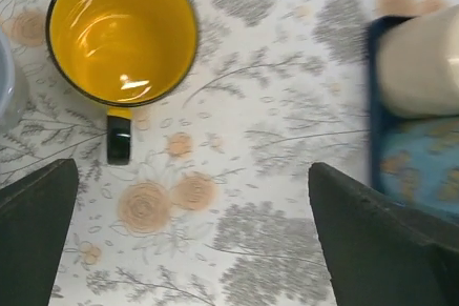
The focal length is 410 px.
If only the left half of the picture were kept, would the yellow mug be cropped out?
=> No
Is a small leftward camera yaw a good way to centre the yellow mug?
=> Yes
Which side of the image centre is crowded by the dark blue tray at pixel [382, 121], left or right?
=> Right
